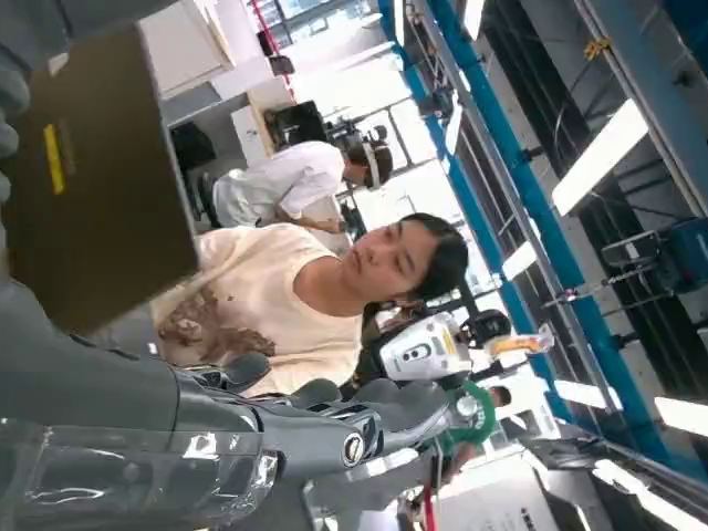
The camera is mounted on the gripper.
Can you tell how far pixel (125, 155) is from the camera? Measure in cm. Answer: About 39.3cm.
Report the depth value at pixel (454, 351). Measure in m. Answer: About 2.156m from the camera.
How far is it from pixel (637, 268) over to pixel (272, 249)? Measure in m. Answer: They're about 1.750m apart.
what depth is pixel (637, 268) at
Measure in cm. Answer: I'd say 213.4cm.
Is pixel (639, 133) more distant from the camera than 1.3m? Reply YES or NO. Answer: YES
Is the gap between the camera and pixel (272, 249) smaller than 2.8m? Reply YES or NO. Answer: YES
